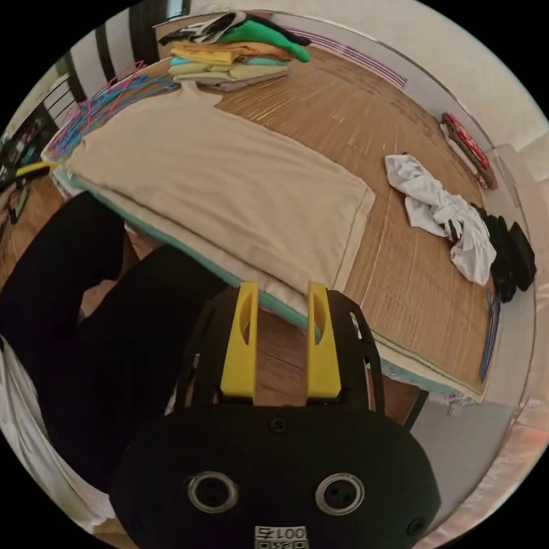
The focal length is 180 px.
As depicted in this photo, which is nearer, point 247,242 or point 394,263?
point 247,242

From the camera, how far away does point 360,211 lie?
28.3 centimetres

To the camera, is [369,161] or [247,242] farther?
[369,161]

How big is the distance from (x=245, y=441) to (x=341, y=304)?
0.08 m

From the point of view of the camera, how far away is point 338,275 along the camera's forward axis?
0.25 metres

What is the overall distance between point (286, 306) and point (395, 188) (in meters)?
0.36

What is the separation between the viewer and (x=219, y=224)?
0.22m

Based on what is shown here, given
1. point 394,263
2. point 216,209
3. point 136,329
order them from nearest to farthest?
point 136,329 → point 216,209 → point 394,263

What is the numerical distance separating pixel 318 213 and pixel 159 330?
270 millimetres

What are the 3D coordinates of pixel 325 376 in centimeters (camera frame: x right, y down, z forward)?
(2.0, 3.9, 6.1)

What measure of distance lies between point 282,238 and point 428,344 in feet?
1.21

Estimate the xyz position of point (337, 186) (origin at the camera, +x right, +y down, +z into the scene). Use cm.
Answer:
(11.0, -15.6, 28.3)

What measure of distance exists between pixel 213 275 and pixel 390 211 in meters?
0.35

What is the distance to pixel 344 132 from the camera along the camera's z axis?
0.34 meters

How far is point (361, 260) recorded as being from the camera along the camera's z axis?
0.858 feet

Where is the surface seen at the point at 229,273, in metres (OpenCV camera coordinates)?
(-0.054, -0.002, 0.211)

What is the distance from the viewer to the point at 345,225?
0.27 metres

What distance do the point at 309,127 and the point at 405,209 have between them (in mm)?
280

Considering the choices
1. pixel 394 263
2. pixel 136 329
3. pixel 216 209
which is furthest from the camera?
pixel 394 263

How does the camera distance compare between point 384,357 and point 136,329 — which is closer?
point 136,329

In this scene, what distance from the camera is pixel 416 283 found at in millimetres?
288

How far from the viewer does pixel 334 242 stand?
0.25 metres

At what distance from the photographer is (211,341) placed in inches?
2.90
